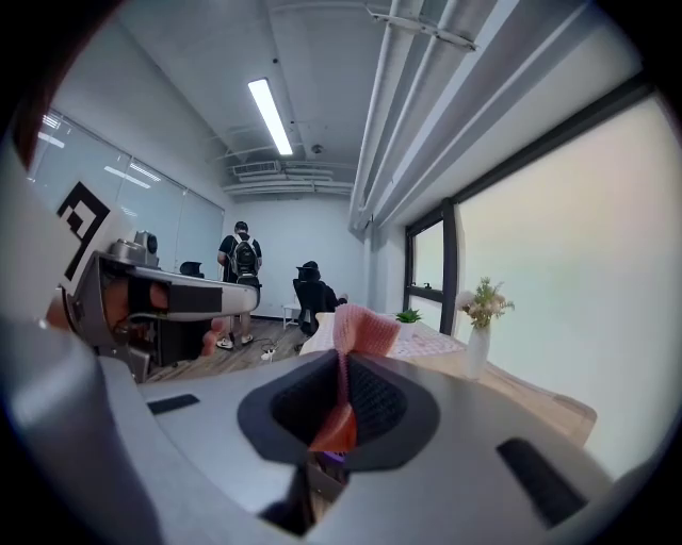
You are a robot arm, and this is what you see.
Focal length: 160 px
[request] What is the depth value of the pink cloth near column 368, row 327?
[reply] ~0.11 m
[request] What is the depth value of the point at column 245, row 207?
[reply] ~3.28 m
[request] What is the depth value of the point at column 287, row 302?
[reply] ~3.22 m
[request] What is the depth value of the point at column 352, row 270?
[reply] ~3.23 m
